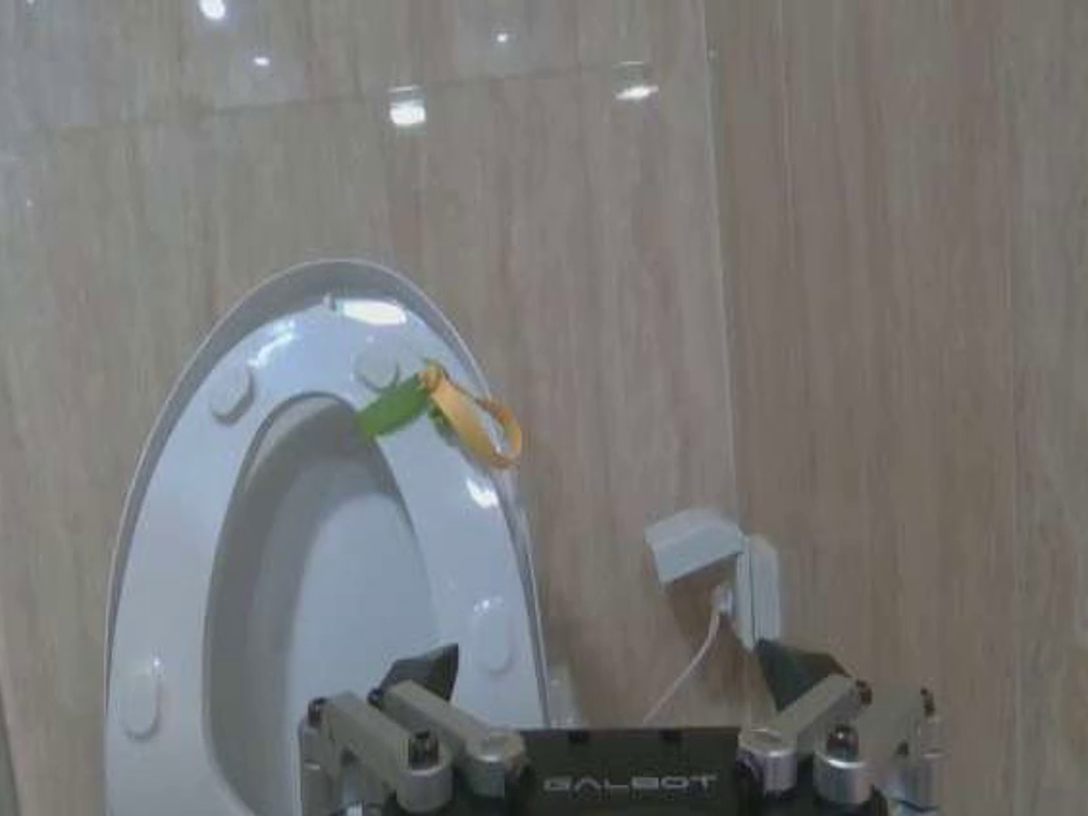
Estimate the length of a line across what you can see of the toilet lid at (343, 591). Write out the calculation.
Physical size ≈ 38.0 cm
Opposite edges: (110, 591), (534, 591)
Apparent size = 534 - 110 = 424 px
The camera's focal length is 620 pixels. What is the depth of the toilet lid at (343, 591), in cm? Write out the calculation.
Distance = focal length × physical size / apparent size = 620 × 38.0 / 424 = 55.6 cm
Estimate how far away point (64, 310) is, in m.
0.829
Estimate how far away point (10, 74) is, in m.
0.802
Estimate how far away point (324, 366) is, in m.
0.562
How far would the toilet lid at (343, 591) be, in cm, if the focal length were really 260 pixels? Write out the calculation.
Distance = focal length × physical size / apparent size = 260 × 38.0 / 424 = 23.3 cm
